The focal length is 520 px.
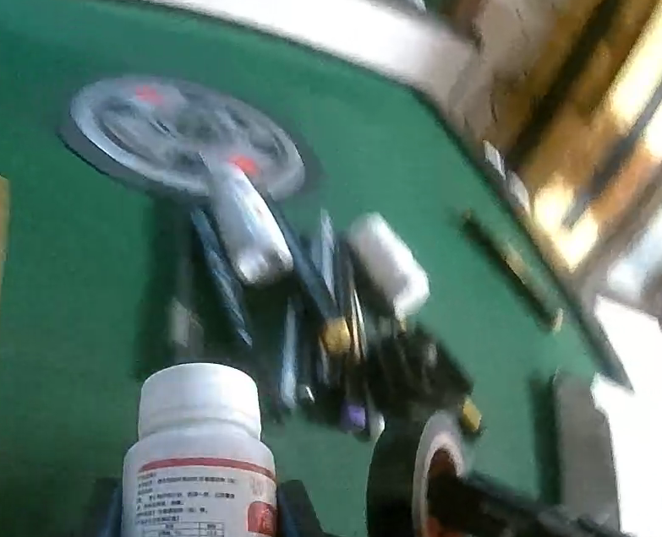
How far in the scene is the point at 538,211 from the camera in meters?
1.630

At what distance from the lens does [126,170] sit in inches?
12.82

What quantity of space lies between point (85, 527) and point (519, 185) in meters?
1.764

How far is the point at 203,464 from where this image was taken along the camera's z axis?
0.095 metres

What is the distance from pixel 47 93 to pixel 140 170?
134 mm

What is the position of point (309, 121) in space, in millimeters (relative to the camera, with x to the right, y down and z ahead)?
(-17, -154, 531)

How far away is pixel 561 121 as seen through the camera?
1.567 metres

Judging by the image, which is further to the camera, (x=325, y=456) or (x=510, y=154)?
(x=510, y=154)

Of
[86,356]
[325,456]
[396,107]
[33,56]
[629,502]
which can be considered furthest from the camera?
[396,107]

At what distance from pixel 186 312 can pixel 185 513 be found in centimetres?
16.8

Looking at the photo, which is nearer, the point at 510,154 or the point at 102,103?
the point at 102,103

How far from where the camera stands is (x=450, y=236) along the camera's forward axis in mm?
474

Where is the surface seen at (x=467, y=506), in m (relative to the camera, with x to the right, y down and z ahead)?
(0.049, 0.074, 0.154)

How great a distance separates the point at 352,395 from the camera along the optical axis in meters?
0.250

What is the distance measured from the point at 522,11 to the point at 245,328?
67.48 inches

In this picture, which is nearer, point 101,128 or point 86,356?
point 86,356

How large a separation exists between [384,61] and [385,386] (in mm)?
1463

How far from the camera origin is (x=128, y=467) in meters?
0.099

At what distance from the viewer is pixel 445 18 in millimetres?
1482

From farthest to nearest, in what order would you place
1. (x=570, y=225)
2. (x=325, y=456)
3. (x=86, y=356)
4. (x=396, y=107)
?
(x=570, y=225)
(x=396, y=107)
(x=325, y=456)
(x=86, y=356)

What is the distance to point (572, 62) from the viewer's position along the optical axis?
1.509m

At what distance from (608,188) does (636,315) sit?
5.916ft

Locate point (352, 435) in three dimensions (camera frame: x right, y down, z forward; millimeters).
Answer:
(12, 81, 246)
